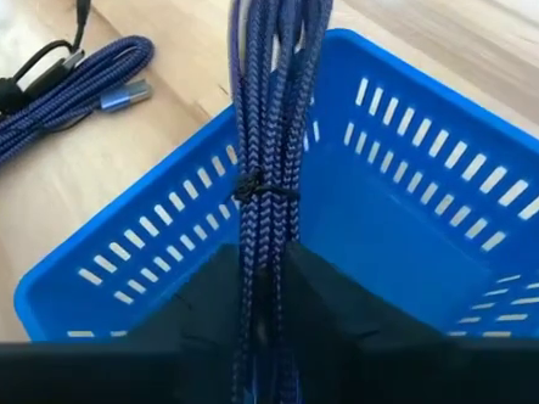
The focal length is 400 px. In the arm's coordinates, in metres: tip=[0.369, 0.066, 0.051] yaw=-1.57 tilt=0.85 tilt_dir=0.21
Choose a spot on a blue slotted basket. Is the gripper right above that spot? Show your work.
Blue slotted basket: pixel (453, 212)
Where the gripper would land: (263, 260)
Offset right in the picture ≈ 0.069 m
Offset up in the picture ≈ 0.030 m
Picture right, in the arm's axes = (cos(yaw), sin(yaw)) = (cos(-1.57), sin(-1.57)) = (0.001, -1.000)
Picture up, in the arm's axes = (-sin(yaw), cos(yaw)) = (1.000, 0.001)
Move = offset right · picture right + offset up · picture up = 0.069 · (0.001, -1.000) + 0.030 · (1.000, 0.001) = (0.030, -0.069) m
Goal = tip + move = (0.369, 0.066) + (0.030, -0.069) = (0.399, -0.003) m
Distance to move = √(0.030² + (-0.069)²) = 0.075 m
Lined up (within 0.02 m)? 0.075 ≥ 0.02, so no
